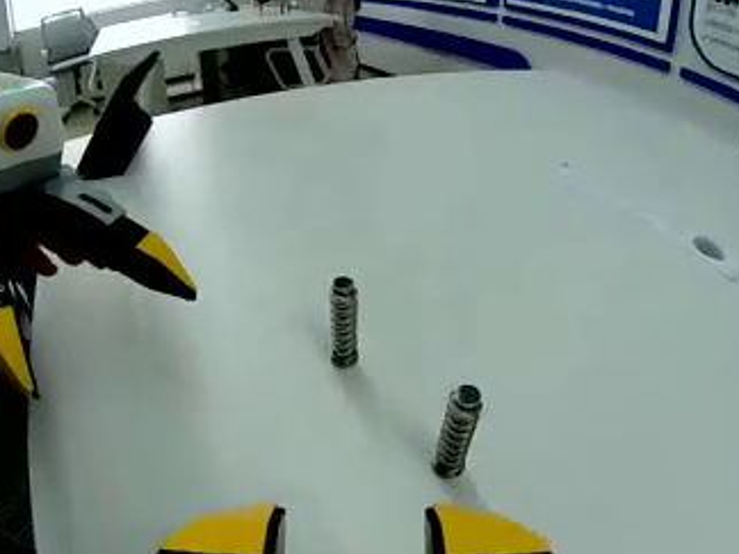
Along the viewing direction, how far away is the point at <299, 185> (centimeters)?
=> approximately 48.3 centimeters
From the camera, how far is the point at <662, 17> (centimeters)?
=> approximately 168.8 centimeters
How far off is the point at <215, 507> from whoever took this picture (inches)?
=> approximately 8.1 inches
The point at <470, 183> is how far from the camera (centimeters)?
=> approximately 49.5 centimeters
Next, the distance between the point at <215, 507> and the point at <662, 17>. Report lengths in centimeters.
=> approximately 244.9 centimeters
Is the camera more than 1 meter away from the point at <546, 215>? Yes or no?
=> no
